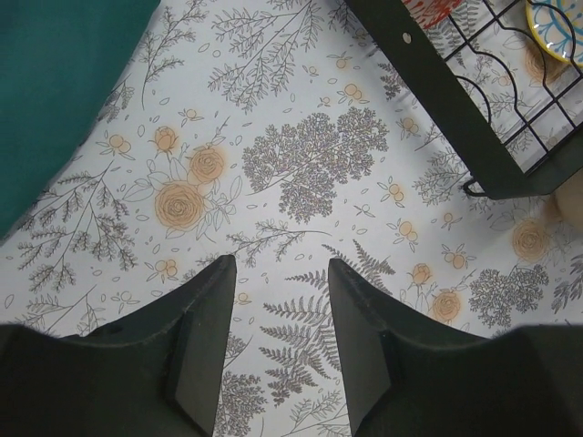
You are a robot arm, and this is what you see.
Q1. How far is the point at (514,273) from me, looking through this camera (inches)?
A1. About 13.2 in.

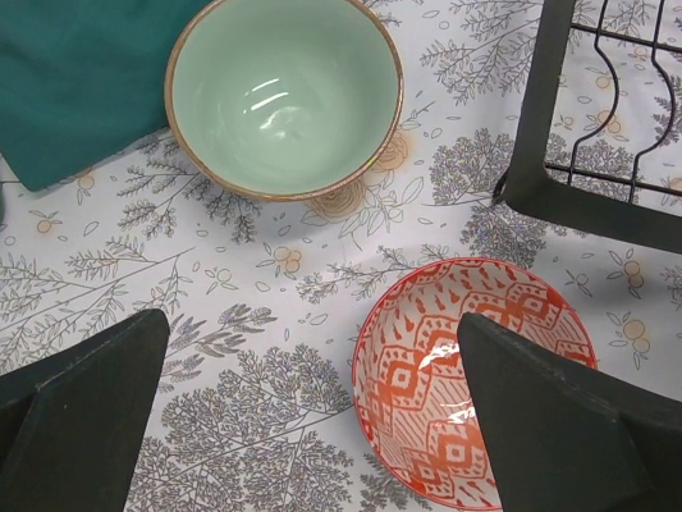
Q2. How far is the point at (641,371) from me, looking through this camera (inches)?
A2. About 11.8 in.

